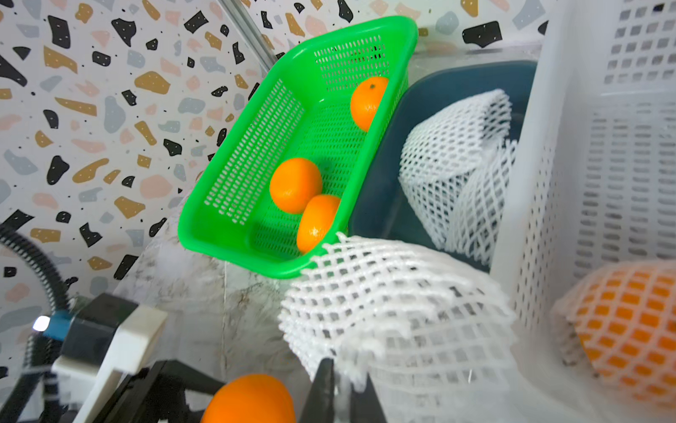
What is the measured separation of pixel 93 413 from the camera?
0.19 m

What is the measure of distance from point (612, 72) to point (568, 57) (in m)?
0.08

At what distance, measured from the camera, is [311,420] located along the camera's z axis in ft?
0.22

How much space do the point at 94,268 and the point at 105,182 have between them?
0.567ft

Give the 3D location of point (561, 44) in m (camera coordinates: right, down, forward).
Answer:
(0.187, -0.130, 0.234)

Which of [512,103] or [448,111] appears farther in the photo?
[512,103]

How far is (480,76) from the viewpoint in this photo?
12.56 inches

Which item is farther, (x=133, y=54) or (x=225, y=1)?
(x=225, y=1)

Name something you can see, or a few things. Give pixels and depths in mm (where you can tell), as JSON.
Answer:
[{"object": "empty foam net", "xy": [402, 309]}, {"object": "netted orange", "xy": [666, 336], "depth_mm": 149}]

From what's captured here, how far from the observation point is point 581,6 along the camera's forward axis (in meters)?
0.25

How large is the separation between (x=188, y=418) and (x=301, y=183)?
25.4 cm

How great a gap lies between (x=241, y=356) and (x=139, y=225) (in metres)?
0.46

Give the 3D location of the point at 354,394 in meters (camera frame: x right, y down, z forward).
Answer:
(0.004, 0.046, 0.076)

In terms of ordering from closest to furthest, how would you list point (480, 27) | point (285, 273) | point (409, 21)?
point (285, 273), point (409, 21), point (480, 27)

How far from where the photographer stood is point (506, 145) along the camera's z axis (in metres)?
0.23

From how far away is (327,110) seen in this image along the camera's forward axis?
0.52 meters

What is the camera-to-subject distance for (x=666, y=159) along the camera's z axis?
0.24m

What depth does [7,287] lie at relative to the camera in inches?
20.22
